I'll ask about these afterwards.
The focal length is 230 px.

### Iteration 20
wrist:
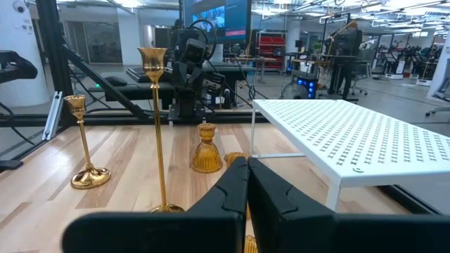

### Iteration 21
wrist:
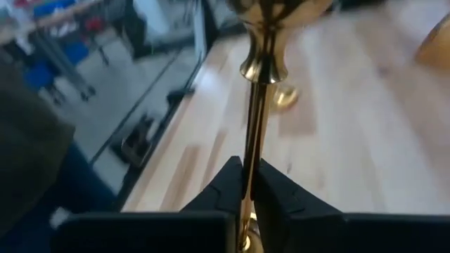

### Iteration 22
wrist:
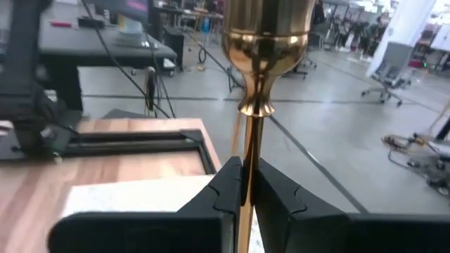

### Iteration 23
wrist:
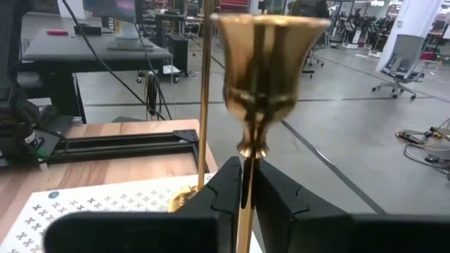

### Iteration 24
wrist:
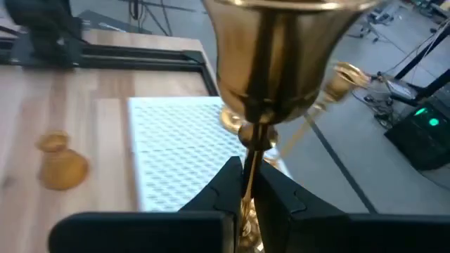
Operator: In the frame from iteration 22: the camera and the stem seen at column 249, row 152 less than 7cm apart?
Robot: no
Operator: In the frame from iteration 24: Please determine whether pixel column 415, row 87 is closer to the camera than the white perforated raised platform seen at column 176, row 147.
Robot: no
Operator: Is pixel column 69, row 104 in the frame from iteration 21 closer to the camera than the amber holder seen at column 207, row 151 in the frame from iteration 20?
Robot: no
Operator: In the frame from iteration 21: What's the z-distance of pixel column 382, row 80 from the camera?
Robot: 30.2cm
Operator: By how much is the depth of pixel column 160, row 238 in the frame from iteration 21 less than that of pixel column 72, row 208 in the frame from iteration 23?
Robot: 19.4cm
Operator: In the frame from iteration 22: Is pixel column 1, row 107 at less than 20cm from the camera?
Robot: no
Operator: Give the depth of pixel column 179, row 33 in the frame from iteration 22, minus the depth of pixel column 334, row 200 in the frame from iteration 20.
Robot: 332.5cm
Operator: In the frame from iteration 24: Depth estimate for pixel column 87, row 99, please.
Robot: 49.3cm
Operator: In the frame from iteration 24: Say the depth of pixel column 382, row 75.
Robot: 307.2cm
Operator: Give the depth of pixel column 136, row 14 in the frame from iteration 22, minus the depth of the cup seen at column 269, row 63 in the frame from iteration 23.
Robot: 62.8cm
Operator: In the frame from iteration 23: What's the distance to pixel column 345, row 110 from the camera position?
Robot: 325.1cm
